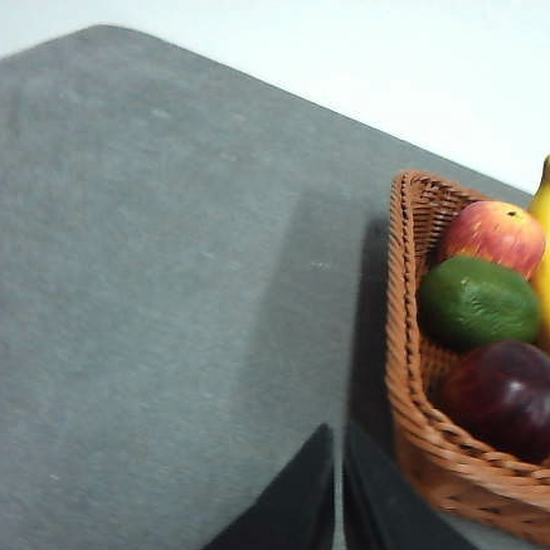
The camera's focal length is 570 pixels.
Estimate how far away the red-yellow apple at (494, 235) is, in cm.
38.4
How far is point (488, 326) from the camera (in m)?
0.334
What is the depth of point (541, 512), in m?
0.245
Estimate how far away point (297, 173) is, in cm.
50.9
